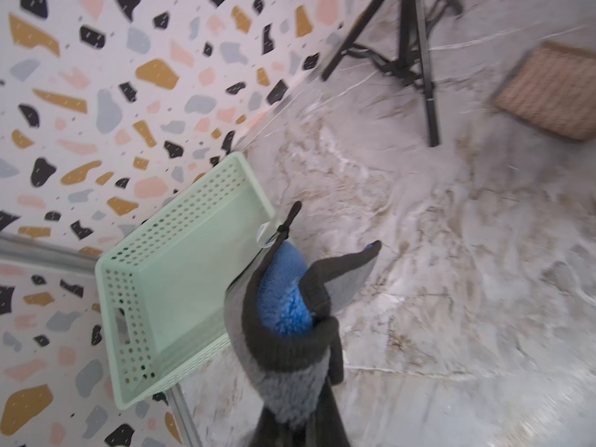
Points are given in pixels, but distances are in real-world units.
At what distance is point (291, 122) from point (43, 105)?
1.248 feet

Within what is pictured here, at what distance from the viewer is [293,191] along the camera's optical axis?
47.1 cm

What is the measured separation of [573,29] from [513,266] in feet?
1.274

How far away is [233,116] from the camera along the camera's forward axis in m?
0.526

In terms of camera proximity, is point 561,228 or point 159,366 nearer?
point 561,228

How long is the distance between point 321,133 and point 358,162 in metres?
0.100

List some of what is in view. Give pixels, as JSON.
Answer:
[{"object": "dishcloth", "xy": [288, 301]}]

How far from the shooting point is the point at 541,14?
429 millimetres

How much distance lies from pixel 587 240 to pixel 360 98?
392mm

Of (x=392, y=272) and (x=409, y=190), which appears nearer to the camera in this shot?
(x=392, y=272)

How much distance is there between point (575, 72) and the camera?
36.3 cm

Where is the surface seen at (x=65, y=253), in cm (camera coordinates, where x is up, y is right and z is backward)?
(-5.2, -43.7, -47.7)

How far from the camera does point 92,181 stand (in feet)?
1.433

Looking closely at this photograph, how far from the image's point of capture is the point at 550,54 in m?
0.383

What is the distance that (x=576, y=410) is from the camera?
0.860 ft

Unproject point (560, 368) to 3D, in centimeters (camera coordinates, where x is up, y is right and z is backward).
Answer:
(-15.6, 30.2, -27.8)

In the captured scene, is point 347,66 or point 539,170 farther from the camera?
point 347,66

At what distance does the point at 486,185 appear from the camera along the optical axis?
0.367 m
